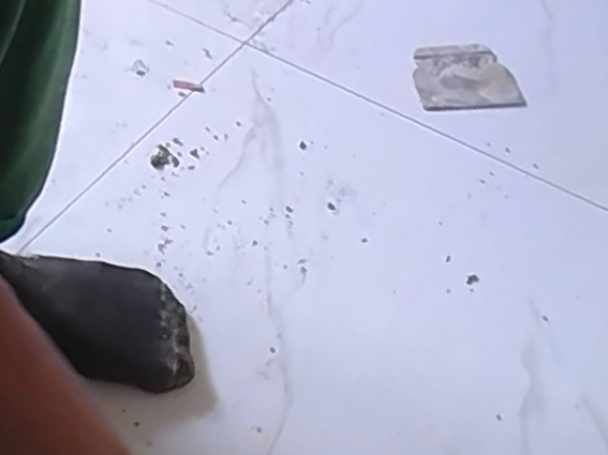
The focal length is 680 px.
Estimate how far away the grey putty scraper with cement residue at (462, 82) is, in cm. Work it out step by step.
Opposite edges: (412, 80), (513, 76)
True span ≈ 11.2 cm
Span in pixels = sqrt((513 - 412)^2 + (80 - 76)^2) = 101 px
Distance from the camera = focal length * true span / span in pixels = 680 * 11.2 / 101 = 75.4 cm
